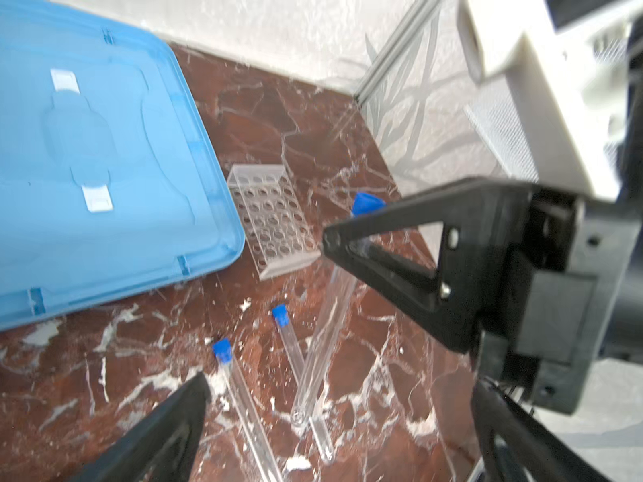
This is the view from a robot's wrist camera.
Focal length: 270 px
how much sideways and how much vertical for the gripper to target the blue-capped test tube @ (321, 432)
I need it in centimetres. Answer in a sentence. You'd go 1.5 centimeters to the left and 21.9 centimeters down.
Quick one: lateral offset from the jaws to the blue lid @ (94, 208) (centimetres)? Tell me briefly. Something like 22.8 centimeters to the left.
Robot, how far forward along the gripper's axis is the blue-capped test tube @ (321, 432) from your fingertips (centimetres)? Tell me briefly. About 11.4 centimeters, forward only.
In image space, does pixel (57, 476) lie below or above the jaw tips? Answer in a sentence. In the image, pixel (57, 476) is below the jaw tips.
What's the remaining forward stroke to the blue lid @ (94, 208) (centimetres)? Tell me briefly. Estimated 18.4 centimeters.
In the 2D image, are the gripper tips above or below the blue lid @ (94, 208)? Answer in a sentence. In the 2D image, the gripper tips are below the blue lid @ (94, 208).
